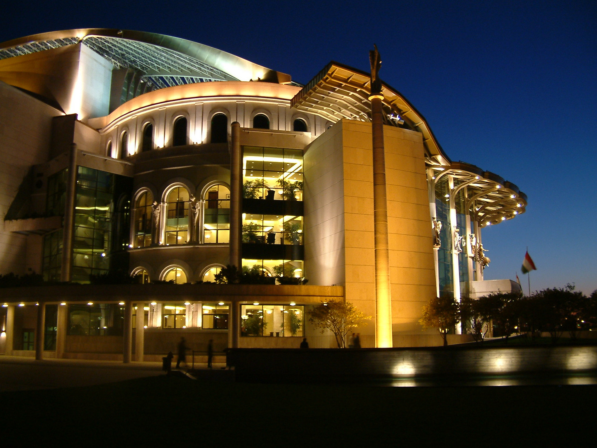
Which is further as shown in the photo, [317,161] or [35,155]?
[35,155]

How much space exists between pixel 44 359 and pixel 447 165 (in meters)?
36.4

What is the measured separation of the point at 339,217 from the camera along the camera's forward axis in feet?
115

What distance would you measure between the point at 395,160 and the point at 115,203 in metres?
24.6

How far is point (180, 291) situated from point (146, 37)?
3384cm

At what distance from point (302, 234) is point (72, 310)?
66.5 feet

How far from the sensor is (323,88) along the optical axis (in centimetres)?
3884

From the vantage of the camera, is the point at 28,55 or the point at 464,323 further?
the point at 28,55

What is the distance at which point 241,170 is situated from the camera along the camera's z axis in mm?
41312

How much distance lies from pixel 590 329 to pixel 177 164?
129ft

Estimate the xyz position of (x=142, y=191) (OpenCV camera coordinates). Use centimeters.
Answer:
(-1333, -281, 4666)

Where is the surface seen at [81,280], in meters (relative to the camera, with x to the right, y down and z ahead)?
(-17.74, 4.64, 44.75)

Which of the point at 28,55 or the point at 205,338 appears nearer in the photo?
the point at 205,338

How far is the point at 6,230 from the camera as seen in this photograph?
47875 millimetres

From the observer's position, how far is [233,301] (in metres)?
33.7

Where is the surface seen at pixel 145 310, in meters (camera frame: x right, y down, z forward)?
(-12.06, 6.84, 43.00)

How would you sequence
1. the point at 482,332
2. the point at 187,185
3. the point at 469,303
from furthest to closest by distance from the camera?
the point at 482,332 > the point at 187,185 > the point at 469,303

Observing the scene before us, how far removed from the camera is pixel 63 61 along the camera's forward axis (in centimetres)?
5888

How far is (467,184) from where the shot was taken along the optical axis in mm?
56812

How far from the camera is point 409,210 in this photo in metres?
36.5

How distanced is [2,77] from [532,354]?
2462 inches

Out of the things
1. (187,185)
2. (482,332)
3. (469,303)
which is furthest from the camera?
(482,332)

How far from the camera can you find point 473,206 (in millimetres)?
66375
